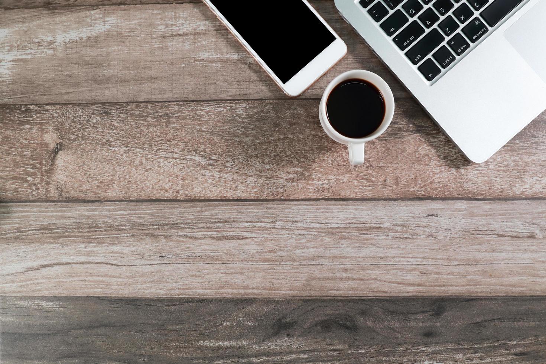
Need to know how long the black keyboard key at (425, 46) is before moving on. 4 cm
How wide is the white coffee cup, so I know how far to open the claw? 7 cm
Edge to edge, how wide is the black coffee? 6 cm
